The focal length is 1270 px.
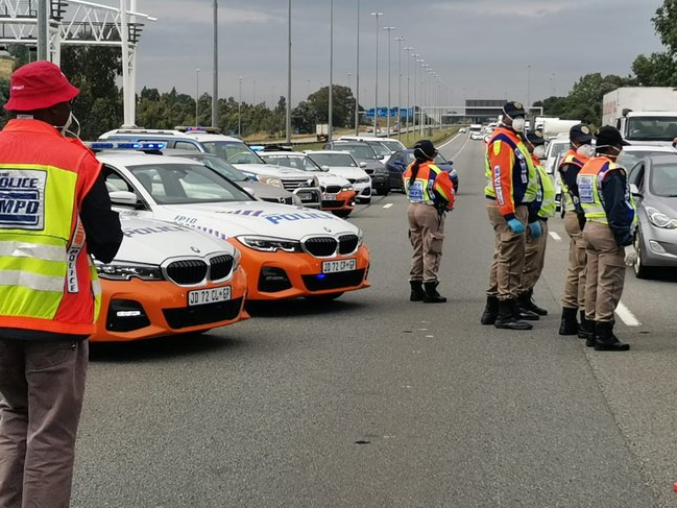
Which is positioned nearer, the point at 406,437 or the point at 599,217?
the point at 406,437

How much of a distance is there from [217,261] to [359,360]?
136cm

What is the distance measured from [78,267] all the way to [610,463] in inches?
123

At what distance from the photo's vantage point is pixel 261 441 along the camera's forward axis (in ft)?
22.3

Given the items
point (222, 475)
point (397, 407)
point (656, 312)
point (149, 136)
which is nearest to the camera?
point (222, 475)

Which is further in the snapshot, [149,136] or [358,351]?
[149,136]

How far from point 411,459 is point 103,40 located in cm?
6714

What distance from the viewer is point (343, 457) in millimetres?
6461

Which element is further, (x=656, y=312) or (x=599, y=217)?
(x=656, y=312)

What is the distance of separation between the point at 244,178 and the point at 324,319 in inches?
326

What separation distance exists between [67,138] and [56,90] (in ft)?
0.56

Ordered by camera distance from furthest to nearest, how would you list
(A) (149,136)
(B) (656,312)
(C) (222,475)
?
(A) (149,136), (B) (656,312), (C) (222,475)

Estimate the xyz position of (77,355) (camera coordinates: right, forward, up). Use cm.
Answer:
(-92, 448, -36)

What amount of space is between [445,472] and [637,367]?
345 centimetres

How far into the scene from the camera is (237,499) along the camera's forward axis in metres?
5.69

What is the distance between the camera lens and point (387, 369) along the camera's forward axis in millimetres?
8983

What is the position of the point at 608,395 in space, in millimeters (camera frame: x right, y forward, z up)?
(1730, 8103, -908)

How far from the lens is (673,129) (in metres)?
34.7

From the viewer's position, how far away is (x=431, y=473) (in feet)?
20.1

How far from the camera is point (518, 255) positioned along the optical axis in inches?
429

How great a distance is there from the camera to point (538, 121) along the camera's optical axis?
76.7m

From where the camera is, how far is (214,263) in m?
9.69

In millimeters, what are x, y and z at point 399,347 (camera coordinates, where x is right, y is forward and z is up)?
(476, 9958, -738)
